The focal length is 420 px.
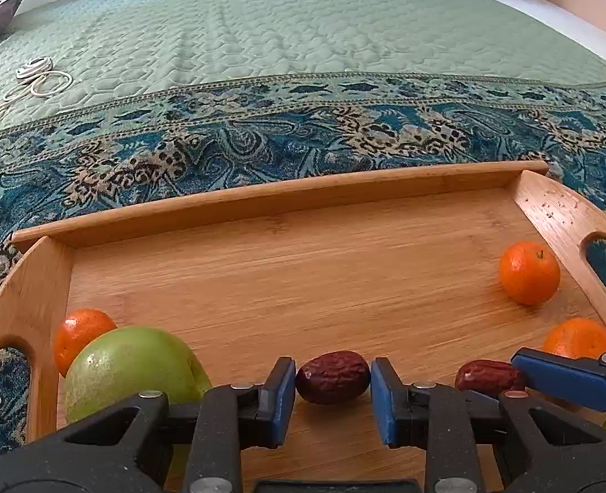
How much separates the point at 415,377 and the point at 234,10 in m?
0.738

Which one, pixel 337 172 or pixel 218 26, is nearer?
pixel 337 172

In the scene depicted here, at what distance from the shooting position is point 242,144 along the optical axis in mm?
311

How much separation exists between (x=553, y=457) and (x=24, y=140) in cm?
46.5

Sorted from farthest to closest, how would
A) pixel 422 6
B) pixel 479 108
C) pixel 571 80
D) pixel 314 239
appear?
1. pixel 422 6
2. pixel 571 80
3. pixel 479 108
4. pixel 314 239

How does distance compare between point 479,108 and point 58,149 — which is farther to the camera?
point 479,108

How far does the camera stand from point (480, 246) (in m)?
0.239

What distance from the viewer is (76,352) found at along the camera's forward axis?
6.08 inches

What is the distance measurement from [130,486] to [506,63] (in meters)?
0.639

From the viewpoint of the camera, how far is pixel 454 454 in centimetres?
6.7

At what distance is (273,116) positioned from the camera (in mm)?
358

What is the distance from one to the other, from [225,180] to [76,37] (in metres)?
0.609

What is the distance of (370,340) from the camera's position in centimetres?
19.4

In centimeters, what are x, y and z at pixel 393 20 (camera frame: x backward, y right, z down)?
(-64.4, 15.1, -39.7)

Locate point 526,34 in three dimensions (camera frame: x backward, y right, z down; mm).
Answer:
(-674, 438, -435)

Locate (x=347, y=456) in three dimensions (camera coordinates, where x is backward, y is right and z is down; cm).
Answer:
(-15.4, 1.7, 8.5)

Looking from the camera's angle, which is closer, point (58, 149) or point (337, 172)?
point (337, 172)

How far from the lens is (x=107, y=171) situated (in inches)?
11.56

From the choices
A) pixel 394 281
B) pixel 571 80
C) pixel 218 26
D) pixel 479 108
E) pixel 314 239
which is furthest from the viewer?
pixel 218 26

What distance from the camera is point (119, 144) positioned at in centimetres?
32.8

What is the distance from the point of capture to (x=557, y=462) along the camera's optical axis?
5.6cm

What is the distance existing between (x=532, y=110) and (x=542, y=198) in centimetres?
21.5

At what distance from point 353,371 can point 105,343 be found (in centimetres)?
9.0
